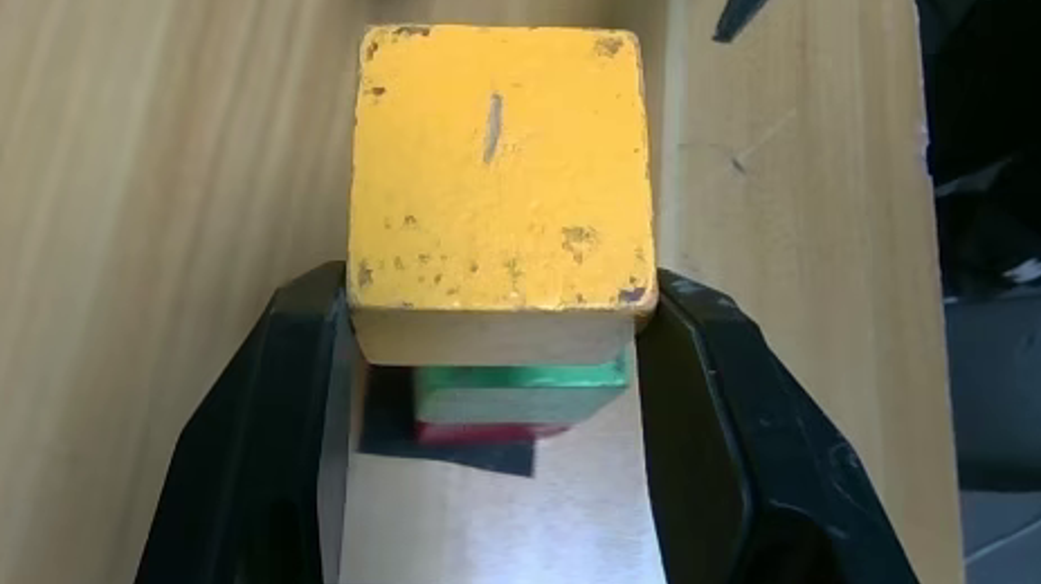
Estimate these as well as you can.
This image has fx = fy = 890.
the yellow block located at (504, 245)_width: 35 millimetres
